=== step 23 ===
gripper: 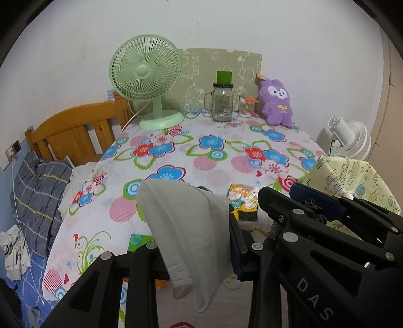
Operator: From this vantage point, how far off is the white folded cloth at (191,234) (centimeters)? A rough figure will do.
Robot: ~7 cm.
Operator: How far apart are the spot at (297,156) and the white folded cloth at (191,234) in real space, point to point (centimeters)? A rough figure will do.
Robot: ~41 cm.
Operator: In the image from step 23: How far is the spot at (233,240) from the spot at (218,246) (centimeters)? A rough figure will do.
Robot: ~1 cm.
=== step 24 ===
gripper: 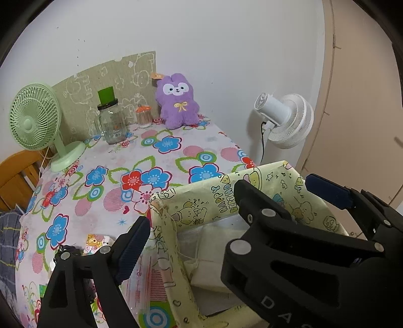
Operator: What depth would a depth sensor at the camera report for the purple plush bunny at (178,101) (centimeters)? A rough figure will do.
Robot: ~46 cm.
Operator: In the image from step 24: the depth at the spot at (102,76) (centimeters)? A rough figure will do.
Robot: ~39 cm.
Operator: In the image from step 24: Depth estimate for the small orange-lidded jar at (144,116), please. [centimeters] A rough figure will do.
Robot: ~49 cm.
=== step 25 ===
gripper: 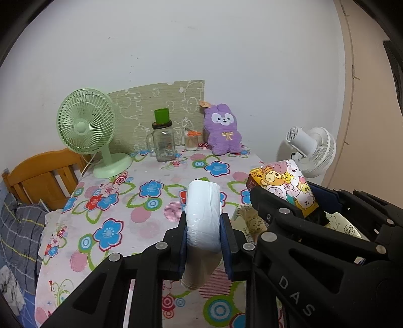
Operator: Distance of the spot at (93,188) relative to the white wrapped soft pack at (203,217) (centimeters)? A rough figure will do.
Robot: ~49 cm.
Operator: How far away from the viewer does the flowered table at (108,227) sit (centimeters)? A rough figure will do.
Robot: ~31 cm.
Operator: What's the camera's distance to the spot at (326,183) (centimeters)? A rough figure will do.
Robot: ~101 cm.
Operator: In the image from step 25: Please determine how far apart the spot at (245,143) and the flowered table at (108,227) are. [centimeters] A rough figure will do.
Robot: ~69 cm.
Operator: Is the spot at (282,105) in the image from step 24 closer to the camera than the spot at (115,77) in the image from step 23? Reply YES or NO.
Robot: NO.
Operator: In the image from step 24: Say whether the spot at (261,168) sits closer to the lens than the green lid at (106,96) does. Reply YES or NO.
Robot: YES.
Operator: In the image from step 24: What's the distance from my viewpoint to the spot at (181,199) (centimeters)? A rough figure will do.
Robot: ~18 cm.
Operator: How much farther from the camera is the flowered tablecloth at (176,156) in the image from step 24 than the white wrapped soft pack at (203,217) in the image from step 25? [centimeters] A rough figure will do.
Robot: 28 cm.
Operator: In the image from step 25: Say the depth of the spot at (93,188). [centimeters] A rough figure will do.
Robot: ~43 cm.
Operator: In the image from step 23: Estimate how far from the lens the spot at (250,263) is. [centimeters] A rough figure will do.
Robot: ~7 cm.
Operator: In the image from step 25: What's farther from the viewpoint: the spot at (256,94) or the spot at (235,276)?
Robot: The spot at (256,94).
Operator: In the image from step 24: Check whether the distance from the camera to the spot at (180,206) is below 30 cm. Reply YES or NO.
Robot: YES.
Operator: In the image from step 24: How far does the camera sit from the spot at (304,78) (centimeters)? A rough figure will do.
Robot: ~69 cm.
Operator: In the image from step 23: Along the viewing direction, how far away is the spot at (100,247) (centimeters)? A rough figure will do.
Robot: ~19 cm.
